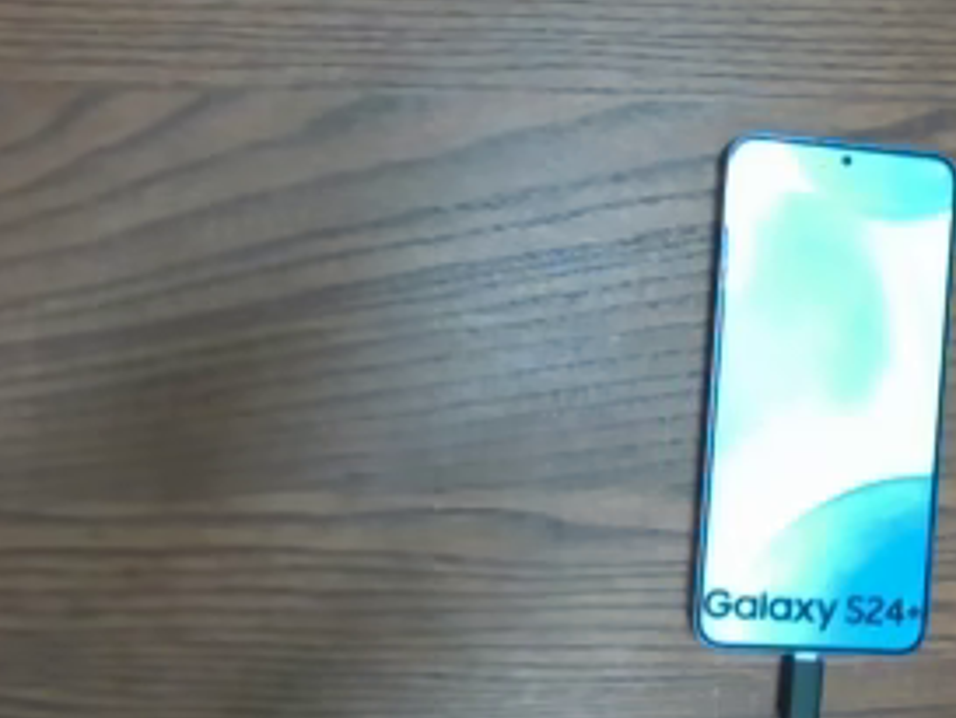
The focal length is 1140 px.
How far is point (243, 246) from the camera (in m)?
0.335
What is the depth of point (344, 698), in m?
0.340
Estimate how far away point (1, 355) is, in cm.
32.6
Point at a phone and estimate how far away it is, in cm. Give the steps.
Location: (821, 443)
Edges: (807, 649), (843, 146)
Size in the image = √((843 - 807)² + (649 - 146)²) = 504 px
Real size ≈ 15.6 cm
Depth = focal length · real size / size in the image = 1140 · 15.6 / 504 = 35.3 cm
